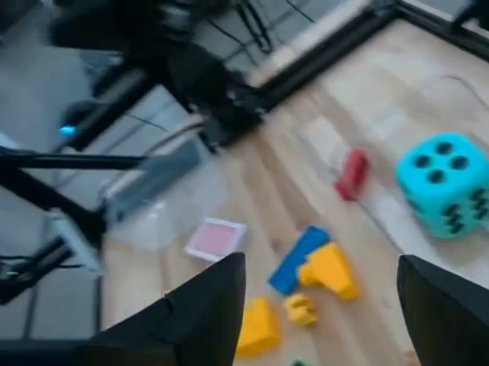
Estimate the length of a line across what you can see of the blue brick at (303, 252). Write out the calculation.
Physical span ~ 9.8 cm
Edges: (277, 290), (321, 229)
Span in the image = sqrt((321 - 277)**2 + (290 - 229)**2) = 75 px
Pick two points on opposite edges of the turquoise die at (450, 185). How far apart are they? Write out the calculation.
Physical span ~ 10.5 cm
Edges: (421, 144), (479, 225)
Span in the image = sqrt((479 - 421)**2 + (225 - 144)**2) = 100 px
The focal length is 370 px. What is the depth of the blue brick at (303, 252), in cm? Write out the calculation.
Depth = focal length * physical span / span in the image = 370 * 9.8 / 75 = 48.3 cm
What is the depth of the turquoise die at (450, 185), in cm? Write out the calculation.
Depth = focal length * physical span / span in the image = 370 * 10.5 / 100 = 38.9 cm
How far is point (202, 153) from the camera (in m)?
0.71
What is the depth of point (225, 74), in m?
0.65
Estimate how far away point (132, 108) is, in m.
1.00
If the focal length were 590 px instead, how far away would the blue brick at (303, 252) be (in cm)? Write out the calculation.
Depth = focal length * physical span / span in the image = 590 * 9.8 / 75 = 77.1 cm
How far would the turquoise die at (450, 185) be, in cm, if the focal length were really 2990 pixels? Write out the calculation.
Depth = focal length * physical span / span in the image = 2990 * 10.5 / 100 = 313.9 cm
